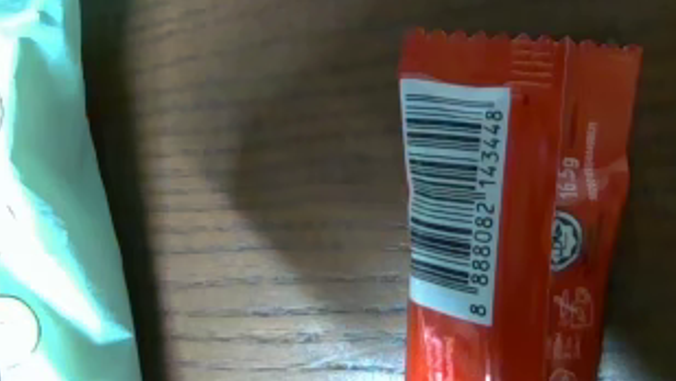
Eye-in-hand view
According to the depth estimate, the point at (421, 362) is 4.3 inches from the camera.
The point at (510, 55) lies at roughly 3.8 inches from the camera.
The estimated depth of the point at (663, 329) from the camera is 4.0 inches.
